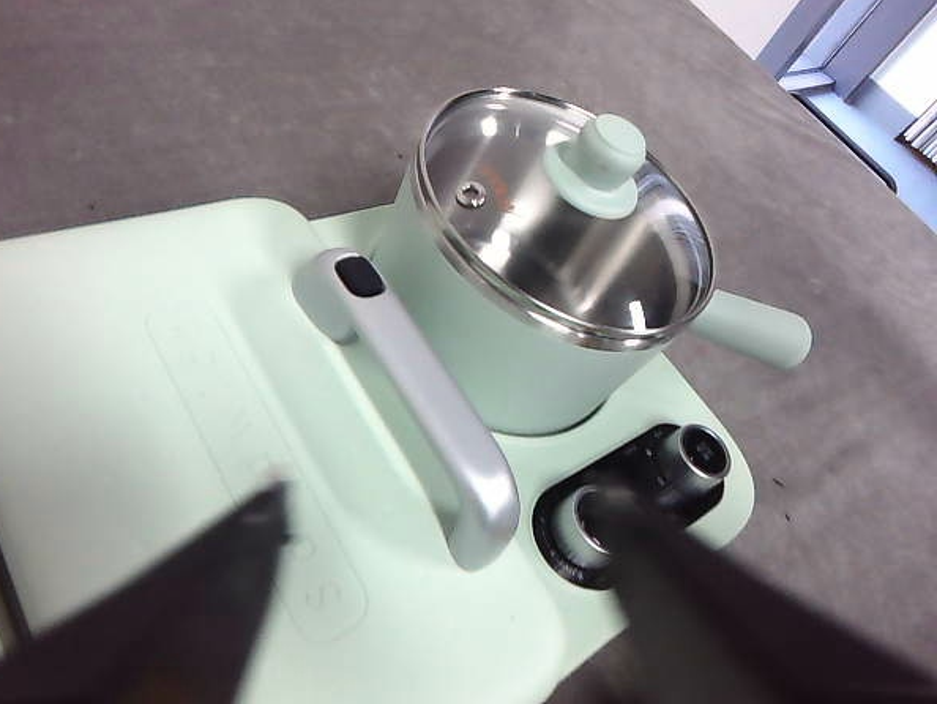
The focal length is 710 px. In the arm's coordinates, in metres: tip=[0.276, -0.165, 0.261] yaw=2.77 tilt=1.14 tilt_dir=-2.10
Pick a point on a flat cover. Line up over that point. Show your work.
Flat cover: pixel (117, 373)
Spot straight below the gripper: below the picture
Error right in the picture ≈ -0.088 m
Error up in the picture ≈ 0.113 m
Picture right, in the arm's axes = (cos(yaw), sin(yaw)) = (cos(2.77), sin(2.77)) = (-0.932, 0.363)
Picture up, in the arm's axes = (-sin(yaw), cos(yaw)) = (-0.363, -0.932)
Move = error right · picture right + error up · picture up = -0.088 · (-0.932, 0.363) + 0.113 · (-0.363, -0.932) = (0.041, -0.137) m
New position = tip + move = (0.276, -0.165) + (0.041, -0.137) = (0.317, -0.302) m
Distance to move = √(0.041² + (-0.137)²) = 0.143 m
Already lined up (within 0.02 m)? 0.143 ≥ 0.02, so no
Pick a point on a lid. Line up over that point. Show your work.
Lid: pixel (568, 207)
Spot straight below the gripper: below the picture
Error right in the picture ≈ 0.082 m
Error up in the picture ≈ 0.198 m
Picture right, in the arm's axes = (cos(yaw), sin(yaw)) = (cos(2.77), sin(2.77)) = (-0.932, 0.363)
Picture up, in the arm's axes = (-sin(yaw), cos(yaw)) = (-0.363, -0.932)
Move = error right · picture right + error up · picture up = 0.082 · (-0.932, 0.363) + 0.198 · (-0.363, -0.932) = (-0.148, -0.155) m
New position = tip + move = (0.276, -0.165) + (-0.148, -0.155) = (0.128, -0.320) m
Distance to move = √((-0.148)² + (-0.155)²) = 0.214 m
Already lined up (within 0.02 m)? 0.214 ≥ 0.02, so no
